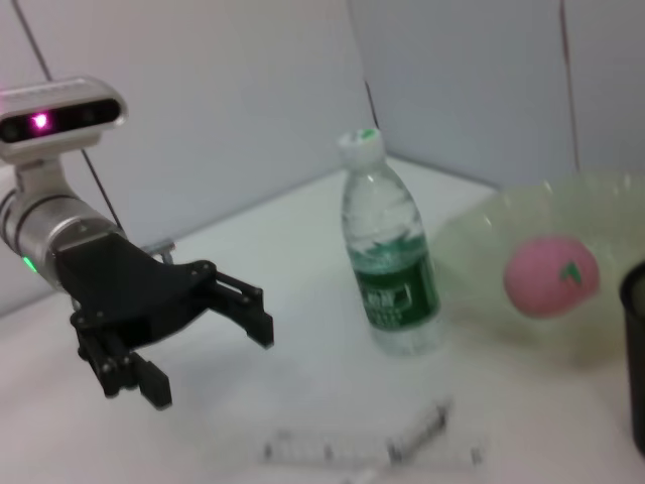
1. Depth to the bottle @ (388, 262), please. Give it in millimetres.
434
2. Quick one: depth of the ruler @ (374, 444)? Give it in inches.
16.0
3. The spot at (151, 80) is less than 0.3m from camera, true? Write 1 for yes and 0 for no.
0
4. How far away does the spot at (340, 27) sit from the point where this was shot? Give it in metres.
0.859
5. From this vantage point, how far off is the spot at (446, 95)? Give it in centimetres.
72.6
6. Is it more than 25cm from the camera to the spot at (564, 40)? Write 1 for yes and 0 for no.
1
